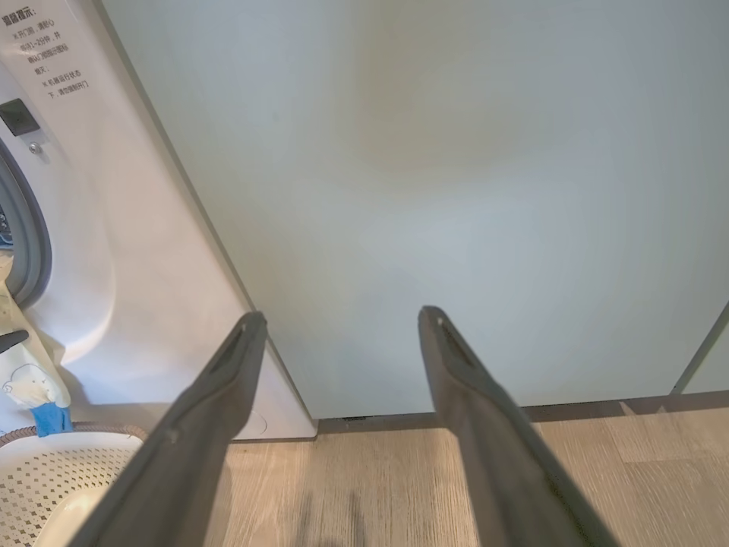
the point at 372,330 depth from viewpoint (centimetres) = 35.1
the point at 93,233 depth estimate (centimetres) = 29.8
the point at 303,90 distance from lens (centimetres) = 21.2
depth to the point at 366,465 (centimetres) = 49.6
